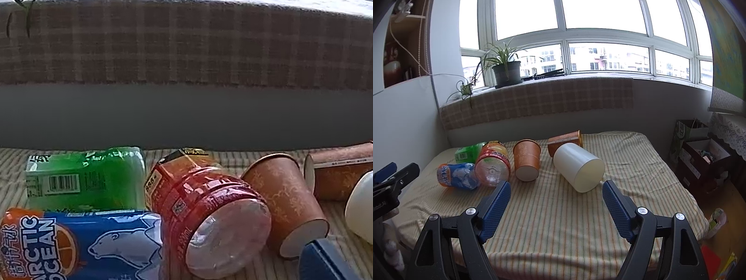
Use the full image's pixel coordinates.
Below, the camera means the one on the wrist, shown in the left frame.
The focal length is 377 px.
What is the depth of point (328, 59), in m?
0.546
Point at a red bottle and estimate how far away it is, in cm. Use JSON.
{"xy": [207, 217], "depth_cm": 25.9}
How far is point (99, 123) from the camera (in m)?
0.591
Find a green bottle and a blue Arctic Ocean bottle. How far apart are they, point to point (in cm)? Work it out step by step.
Green bottle: at (88, 177), depth: about 35.0 cm
Blue Arctic Ocean bottle: at (82, 248), depth: about 25.5 cm
Offset across the image: about 4.0 cm
Depth offset = 35.0 - 25.5 = 9.5 cm
Distance = sqrt(offset across the image^2 + depth offset^2) = sqrt(4.0^2 + 9.5^2) = 10.3 cm
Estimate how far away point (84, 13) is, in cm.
52.3
